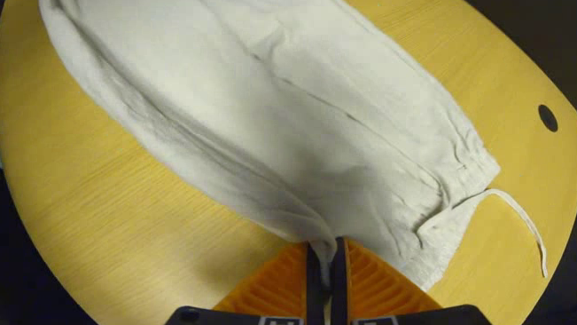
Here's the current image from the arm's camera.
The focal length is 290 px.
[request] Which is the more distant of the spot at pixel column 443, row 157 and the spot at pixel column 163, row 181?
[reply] the spot at pixel column 443, row 157
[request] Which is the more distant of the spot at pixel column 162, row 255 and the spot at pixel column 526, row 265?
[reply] the spot at pixel column 526, row 265
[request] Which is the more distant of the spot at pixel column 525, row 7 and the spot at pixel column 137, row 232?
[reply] the spot at pixel column 525, row 7
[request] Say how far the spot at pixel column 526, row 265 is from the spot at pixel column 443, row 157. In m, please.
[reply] 0.18 meters
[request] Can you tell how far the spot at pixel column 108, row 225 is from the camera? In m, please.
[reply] 0.17 meters
